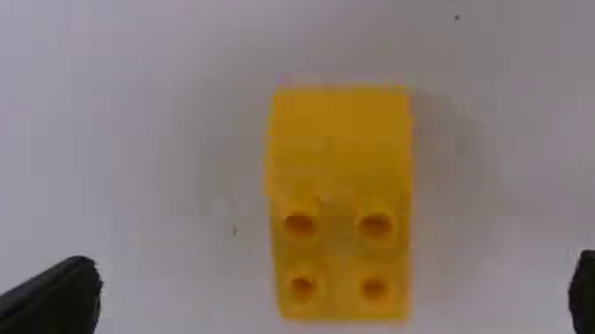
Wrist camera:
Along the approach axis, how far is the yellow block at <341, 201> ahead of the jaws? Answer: about 0.009 m
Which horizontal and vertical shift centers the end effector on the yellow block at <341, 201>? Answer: right by 0.000 m, then up by 0.012 m
